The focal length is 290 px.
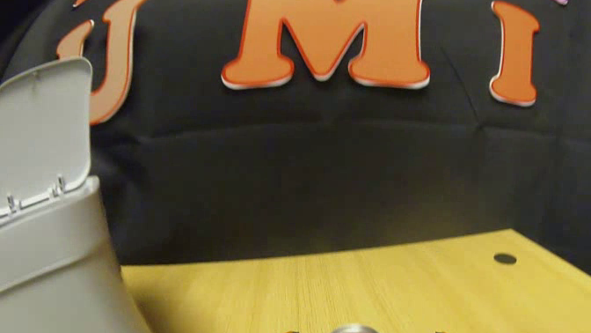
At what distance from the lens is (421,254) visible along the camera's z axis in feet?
1.814

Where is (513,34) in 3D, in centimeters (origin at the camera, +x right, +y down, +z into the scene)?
(45.4, -38.8, 44.3)

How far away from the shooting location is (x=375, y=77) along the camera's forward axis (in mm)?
493

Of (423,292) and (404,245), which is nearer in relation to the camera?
(423,292)

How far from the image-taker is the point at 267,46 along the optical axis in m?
0.478

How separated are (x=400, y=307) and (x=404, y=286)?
0.209 ft

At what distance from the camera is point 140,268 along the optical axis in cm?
61.4

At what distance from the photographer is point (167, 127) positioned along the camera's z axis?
522mm

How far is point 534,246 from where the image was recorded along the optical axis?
497 mm

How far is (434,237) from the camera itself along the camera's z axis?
1.971 ft

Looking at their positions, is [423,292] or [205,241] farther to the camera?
[205,241]

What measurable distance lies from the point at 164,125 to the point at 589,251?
1.454m

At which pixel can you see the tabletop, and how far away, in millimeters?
(507, 313), 305 millimeters

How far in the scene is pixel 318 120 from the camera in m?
0.522

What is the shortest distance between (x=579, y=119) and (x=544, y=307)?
624 millimetres

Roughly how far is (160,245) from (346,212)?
45.0 cm

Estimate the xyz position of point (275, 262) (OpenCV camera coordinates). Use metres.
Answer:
(-0.051, 0.239, 0.595)
